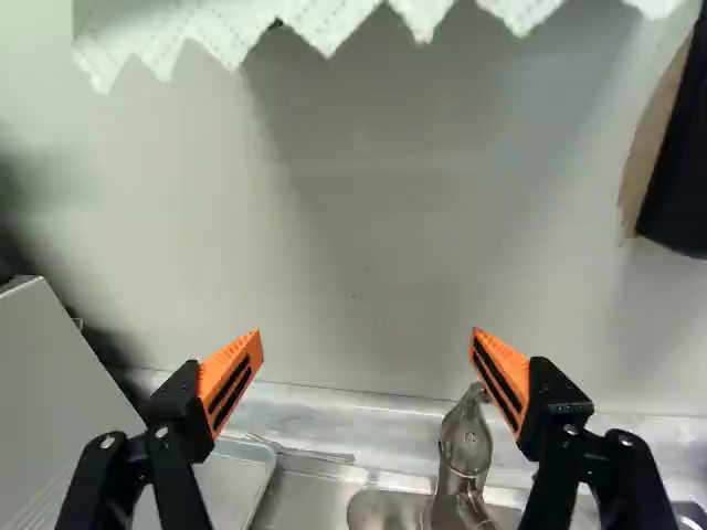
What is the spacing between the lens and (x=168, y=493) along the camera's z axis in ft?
0.276

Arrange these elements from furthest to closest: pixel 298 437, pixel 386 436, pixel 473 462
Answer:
1. pixel 298 437
2. pixel 386 436
3. pixel 473 462

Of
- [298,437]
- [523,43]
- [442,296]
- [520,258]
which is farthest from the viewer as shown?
[298,437]

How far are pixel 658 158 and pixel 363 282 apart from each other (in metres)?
0.277

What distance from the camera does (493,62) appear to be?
196 millimetres

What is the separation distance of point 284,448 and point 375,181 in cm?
42.4

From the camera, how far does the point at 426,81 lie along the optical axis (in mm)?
209

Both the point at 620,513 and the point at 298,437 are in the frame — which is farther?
the point at 298,437

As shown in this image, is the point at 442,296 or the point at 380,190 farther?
the point at 442,296

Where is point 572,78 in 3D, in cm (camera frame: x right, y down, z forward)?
(15.7, -14.7, 19.2)

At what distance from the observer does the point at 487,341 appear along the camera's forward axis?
0.515 feet

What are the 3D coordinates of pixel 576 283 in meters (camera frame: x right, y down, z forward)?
(0.216, 0.008, 0.266)

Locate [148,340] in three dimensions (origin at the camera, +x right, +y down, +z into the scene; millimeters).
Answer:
(-352, 107, 431)

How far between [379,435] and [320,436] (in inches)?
3.73

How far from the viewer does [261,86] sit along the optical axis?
232mm

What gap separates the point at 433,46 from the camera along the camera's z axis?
0.650 feet

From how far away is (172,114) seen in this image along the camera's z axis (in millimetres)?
257

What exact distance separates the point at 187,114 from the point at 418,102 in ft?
0.722

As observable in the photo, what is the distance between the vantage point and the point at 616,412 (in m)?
0.330

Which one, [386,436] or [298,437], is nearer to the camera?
[386,436]

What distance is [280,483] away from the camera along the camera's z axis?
1.239 ft

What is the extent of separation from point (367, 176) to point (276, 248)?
0.442ft

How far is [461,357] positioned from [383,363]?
101mm
